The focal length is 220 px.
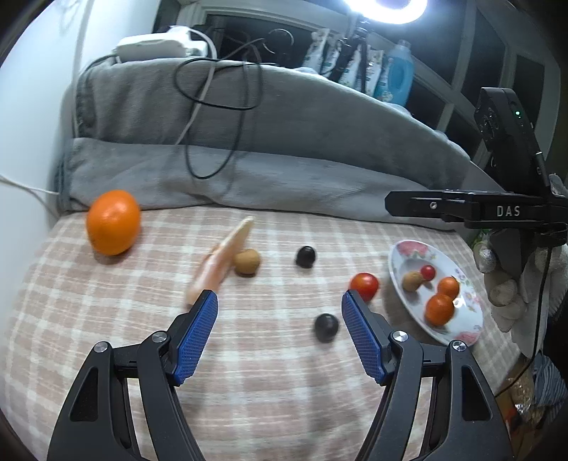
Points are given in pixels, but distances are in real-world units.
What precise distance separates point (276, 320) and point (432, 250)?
0.264 meters

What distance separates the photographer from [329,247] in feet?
0.924

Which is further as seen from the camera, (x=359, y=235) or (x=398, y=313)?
(x=359, y=235)

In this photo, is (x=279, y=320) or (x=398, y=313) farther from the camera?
(x=398, y=313)

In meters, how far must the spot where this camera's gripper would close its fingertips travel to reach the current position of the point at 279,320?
0.069

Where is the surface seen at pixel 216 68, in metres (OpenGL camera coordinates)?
(-0.083, 0.217, -0.214)

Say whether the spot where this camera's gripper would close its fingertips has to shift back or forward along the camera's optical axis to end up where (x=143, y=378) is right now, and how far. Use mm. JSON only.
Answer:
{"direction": "back", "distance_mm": 82}

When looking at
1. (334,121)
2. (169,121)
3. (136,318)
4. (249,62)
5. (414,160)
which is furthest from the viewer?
(414,160)

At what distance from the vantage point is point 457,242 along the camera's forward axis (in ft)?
1.320

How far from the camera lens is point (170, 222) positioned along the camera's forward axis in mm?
246

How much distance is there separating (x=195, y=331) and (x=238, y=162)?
23.9 cm

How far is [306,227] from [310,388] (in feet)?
0.688

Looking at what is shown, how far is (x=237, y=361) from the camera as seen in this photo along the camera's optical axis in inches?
5.80

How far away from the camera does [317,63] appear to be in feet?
1.696

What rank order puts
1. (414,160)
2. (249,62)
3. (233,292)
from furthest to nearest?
(414,160), (249,62), (233,292)

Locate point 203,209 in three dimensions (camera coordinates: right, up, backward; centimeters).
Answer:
(-10.3, 3.6, -28.0)

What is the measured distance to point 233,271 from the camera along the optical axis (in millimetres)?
217

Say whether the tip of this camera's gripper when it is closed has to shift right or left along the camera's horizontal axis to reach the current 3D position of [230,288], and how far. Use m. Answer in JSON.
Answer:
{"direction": "left", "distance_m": 0.047}

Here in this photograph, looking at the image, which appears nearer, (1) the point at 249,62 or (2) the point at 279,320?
(2) the point at 279,320

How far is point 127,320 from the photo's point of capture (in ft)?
0.469

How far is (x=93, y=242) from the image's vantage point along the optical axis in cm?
15.6

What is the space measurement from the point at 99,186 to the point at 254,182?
0.725 ft

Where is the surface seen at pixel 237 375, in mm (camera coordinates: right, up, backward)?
(-32, -104, -138)

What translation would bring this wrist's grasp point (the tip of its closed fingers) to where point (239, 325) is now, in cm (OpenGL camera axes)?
(-3.5, -4.2, -4.3)

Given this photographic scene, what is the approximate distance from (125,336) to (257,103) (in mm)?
304

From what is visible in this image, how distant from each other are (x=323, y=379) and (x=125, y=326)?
6.71 inches

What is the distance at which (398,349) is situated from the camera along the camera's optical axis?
2.56 inches
